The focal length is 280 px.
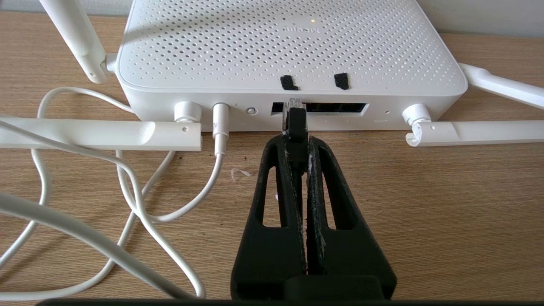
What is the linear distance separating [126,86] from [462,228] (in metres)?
0.188

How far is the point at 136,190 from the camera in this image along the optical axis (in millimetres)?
124

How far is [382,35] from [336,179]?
4.68 inches

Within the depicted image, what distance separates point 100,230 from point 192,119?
0.067m

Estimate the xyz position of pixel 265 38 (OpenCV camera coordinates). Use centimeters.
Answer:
(-0.4, -6.6, 15.5)

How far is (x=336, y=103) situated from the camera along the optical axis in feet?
0.516

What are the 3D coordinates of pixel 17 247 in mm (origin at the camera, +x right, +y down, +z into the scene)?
(-104, 38, 112)

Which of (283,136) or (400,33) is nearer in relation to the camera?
(283,136)

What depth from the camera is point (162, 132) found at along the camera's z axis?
0.414 ft

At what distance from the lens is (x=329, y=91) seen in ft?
0.469

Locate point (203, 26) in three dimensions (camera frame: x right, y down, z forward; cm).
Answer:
(-3.9, -7.2, 15.4)

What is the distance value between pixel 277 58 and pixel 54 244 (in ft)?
0.453

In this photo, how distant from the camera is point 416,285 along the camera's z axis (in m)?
0.131

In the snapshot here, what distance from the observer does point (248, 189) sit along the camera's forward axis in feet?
0.479

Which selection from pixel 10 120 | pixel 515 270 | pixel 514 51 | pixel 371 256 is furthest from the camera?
pixel 514 51

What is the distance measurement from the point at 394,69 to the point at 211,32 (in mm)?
105

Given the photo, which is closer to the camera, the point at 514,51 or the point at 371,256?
the point at 371,256

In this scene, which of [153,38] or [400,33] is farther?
[400,33]

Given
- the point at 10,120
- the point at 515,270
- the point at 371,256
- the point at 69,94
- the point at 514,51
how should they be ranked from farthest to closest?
1. the point at 514,51
2. the point at 69,94
3. the point at 515,270
4. the point at 10,120
5. the point at 371,256

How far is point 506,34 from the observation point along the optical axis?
0.253m

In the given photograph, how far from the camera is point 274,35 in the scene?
15.7 centimetres

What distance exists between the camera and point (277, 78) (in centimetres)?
14.2

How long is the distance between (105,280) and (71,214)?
3.6 centimetres
